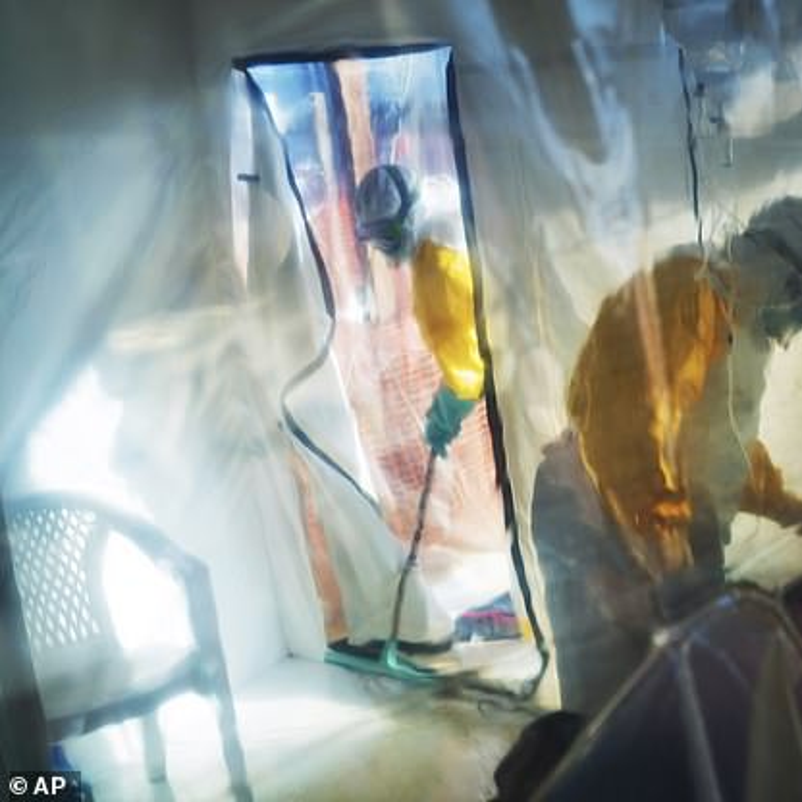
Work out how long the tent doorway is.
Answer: around 5.7 feet
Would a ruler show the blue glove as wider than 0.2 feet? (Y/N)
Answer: Y
